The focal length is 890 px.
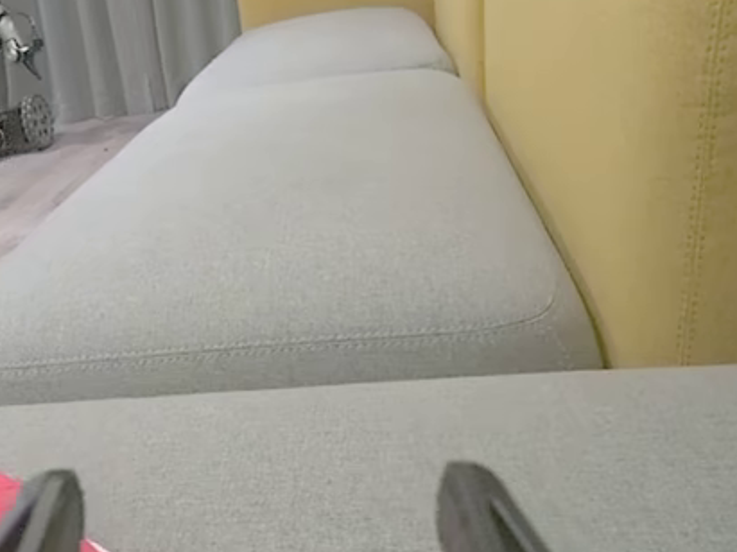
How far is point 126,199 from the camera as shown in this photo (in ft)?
3.162

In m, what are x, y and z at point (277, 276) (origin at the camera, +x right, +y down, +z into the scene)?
(-0.073, 0.001, 0.707)

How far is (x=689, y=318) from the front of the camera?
1.967 feet

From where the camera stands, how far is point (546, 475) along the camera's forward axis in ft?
1.222

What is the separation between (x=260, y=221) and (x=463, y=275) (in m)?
0.208

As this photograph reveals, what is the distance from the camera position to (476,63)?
66.08 inches

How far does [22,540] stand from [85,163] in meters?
3.086

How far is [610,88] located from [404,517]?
1.419 feet

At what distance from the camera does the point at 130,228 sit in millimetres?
842

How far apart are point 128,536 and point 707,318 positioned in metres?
0.403

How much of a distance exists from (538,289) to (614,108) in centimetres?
13.5

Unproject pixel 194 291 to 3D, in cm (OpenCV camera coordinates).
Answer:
(-13.8, 1.2, 70.1)

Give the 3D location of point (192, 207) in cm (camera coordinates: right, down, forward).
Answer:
(-17.5, -6.8, 88.4)

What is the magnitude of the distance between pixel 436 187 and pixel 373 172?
0.082 metres

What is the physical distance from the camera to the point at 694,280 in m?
0.589

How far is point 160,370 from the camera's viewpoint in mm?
646

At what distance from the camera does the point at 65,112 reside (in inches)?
151.25

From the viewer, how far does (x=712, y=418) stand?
1.369 feet
